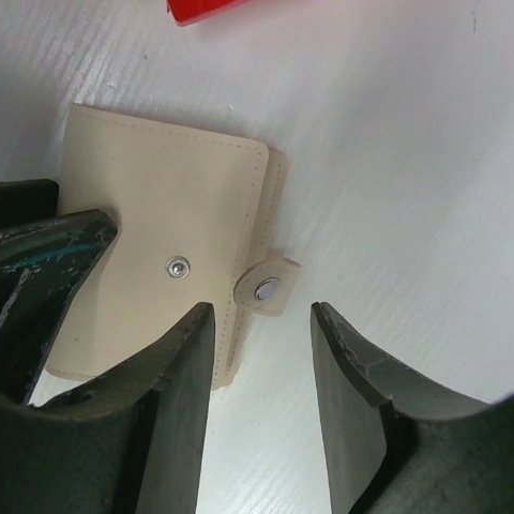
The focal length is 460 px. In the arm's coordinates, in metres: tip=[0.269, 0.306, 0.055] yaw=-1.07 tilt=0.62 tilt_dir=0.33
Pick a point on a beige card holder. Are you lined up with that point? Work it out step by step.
Beige card holder: pixel (184, 182)
Where the gripper would land, going straight down: (253, 281)
Offset right in the picture ≈ -0.024 m
Offset up in the picture ≈ 0.037 m
Picture right, in the arm's axes = (cos(yaw), sin(yaw)) = (cos(-1.07), sin(-1.07)) = (0.480, -0.877)
Picture up, in the arm's axes = (-sin(yaw), cos(yaw)) = (0.877, 0.480)
Move = offset right · picture right + offset up · picture up = -0.024 · (0.480, -0.877) + 0.037 · (0.877, 0.480) = (0.021, 0.039) m
Target = tip + move = (0.269, 0.306) + (0.021, 0.039) = (0.290, 0.345) m
Length of the move = √(0.021² + 0.039²) = 0.044 m
Lined up (within 0.02 m)? 0.044 ≥ 0.02, so no
